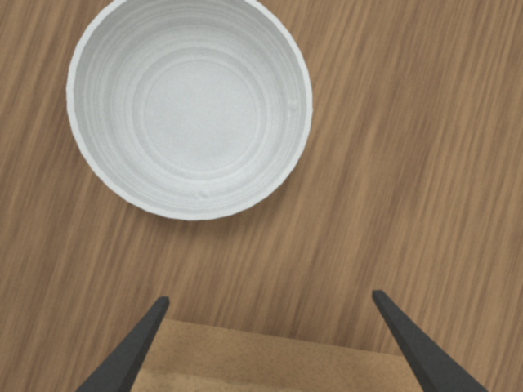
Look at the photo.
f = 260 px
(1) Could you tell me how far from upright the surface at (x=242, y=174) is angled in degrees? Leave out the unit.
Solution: 50
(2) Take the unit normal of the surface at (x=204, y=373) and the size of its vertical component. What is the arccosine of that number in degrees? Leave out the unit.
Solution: 88
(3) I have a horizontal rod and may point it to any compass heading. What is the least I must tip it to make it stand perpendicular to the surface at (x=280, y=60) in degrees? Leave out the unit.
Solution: 34
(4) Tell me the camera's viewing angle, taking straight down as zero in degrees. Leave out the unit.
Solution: 6
